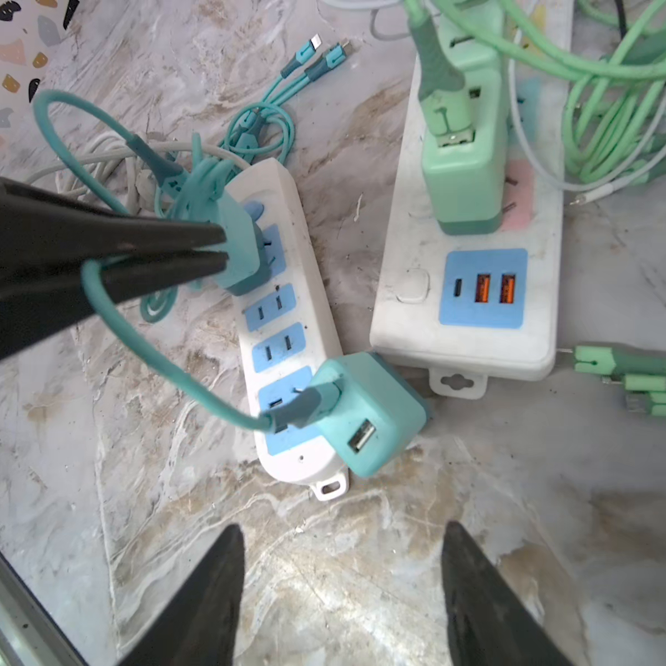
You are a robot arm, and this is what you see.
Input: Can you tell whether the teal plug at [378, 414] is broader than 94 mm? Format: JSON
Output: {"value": false}
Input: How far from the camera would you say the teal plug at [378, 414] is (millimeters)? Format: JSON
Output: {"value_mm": 133}
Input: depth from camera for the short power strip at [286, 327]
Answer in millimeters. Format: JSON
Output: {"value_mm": 203}
